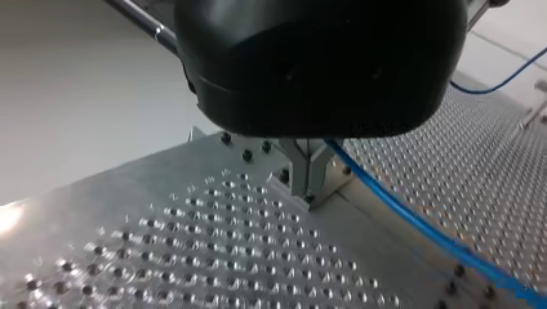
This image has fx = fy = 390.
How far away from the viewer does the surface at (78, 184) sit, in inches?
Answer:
11.0 in.
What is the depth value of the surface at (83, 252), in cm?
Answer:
24.0 cm.
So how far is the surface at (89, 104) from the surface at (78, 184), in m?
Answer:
0.143 m.
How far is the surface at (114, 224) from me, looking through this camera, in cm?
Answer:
26.4 cm.
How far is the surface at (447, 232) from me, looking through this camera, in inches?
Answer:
15.5 in.
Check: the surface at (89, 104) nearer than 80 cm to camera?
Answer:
Yes.
